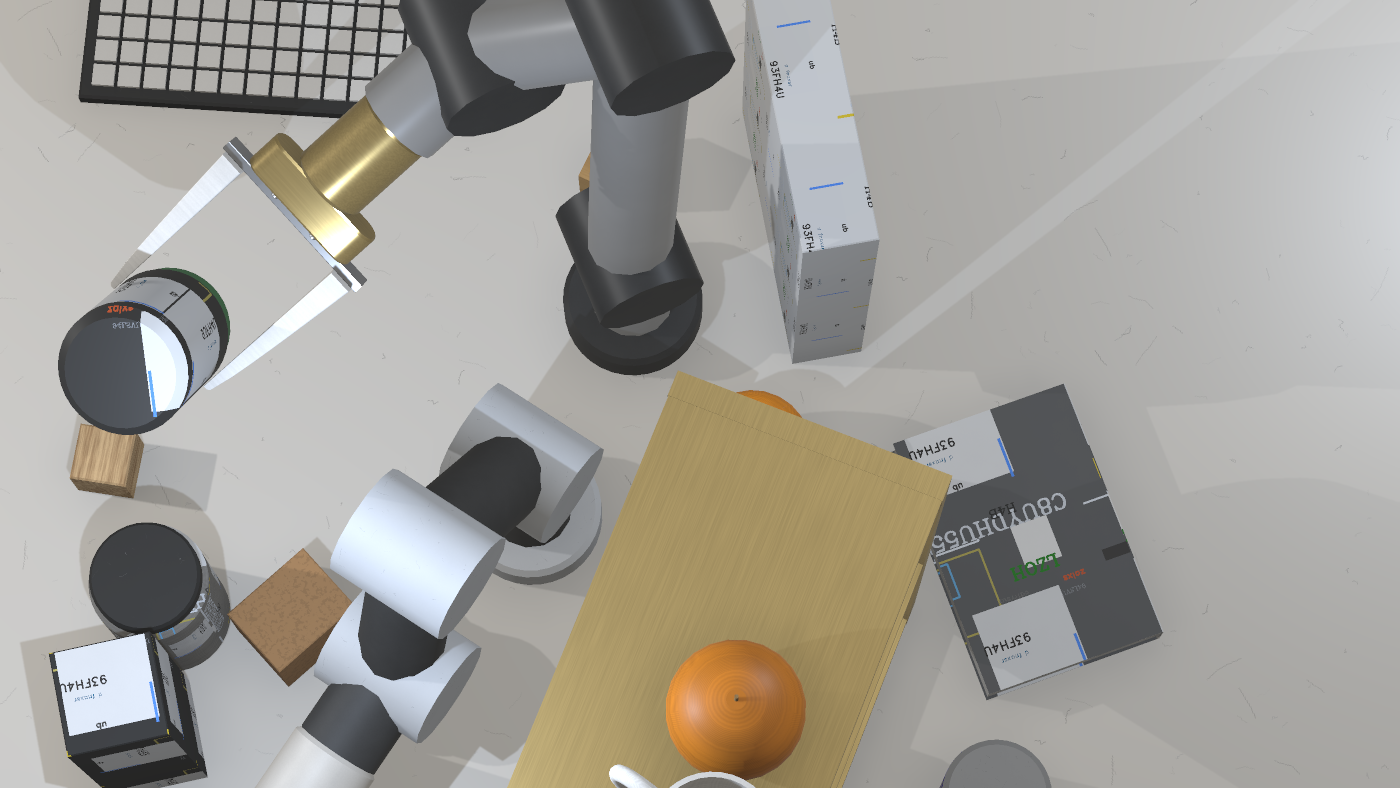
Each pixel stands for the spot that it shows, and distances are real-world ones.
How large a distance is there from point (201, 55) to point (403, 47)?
148 millimetres

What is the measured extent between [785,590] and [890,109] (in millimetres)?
602

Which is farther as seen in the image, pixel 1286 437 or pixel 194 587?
pixel 1286 437

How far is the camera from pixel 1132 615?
2.550m

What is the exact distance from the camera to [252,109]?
2.660 metres

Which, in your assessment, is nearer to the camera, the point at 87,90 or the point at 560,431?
the point at 560,431

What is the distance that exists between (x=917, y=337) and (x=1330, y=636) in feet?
1.195

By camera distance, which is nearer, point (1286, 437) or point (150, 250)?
point (150, 250)

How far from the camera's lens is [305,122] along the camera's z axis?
2.668 metres

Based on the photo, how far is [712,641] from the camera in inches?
85.24

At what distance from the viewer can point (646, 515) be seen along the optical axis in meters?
2.184

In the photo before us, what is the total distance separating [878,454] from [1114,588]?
0.418m

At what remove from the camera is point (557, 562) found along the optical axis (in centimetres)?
255.0

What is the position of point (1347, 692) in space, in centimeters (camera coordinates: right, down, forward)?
(45.8, 21.1, 256.2)

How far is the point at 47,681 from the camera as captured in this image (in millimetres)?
2565

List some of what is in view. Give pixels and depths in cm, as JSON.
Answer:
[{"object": "book", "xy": [1031, 544], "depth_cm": 256.2}, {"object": "jar", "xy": [144, 350], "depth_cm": 219.7}]

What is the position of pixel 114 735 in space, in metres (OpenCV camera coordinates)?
(-0.382, 0.223, 2.361)

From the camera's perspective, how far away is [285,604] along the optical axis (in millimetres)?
2517
